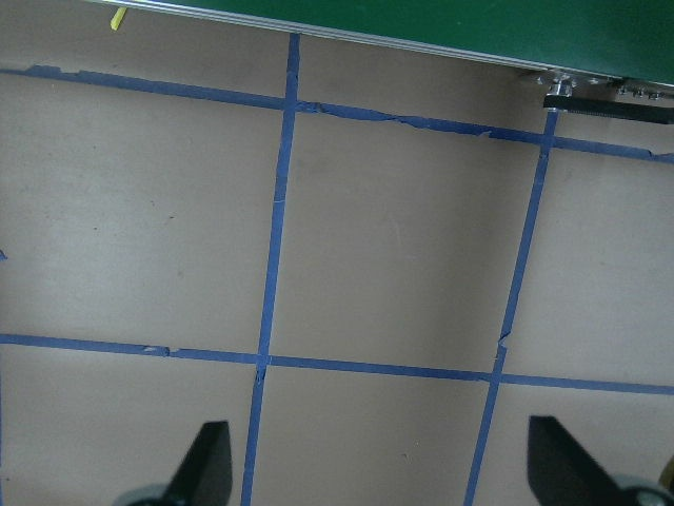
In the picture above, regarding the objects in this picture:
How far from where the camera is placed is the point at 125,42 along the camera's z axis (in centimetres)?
40.1

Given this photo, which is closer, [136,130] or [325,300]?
[136,130]

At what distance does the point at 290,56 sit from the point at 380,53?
0.256 feet

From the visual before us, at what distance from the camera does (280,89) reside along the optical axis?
421mm

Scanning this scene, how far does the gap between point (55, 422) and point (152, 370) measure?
4.32 inches

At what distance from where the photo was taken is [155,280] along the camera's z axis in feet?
1.476

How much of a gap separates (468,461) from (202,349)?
307 millimetres

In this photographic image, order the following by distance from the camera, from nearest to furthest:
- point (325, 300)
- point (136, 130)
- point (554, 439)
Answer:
1. point (554, 439)
2. point (136, 130)
3. point (325, 300)

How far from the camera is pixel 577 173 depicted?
0.463 metres

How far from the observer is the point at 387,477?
0.522 metres

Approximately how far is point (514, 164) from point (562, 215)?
0.072 meters

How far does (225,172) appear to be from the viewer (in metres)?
0.433

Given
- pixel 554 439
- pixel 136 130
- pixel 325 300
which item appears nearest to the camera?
pixel 554 439

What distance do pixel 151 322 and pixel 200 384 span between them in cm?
7.8

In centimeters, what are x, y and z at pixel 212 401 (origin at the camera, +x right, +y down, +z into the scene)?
(-12.8, 14.7, 48.3)

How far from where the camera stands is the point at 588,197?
469mm

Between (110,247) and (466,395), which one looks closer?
(110,247)

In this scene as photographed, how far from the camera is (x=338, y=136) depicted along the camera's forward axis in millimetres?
434

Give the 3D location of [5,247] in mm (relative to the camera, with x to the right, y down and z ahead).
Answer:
(-298, -5, 431)

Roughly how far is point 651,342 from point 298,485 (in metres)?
0.402

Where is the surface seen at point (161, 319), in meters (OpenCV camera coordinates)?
(-0.169, 0.064, 0.459)

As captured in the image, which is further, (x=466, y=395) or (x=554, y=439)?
(x=466, y=395)

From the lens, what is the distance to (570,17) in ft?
1.193
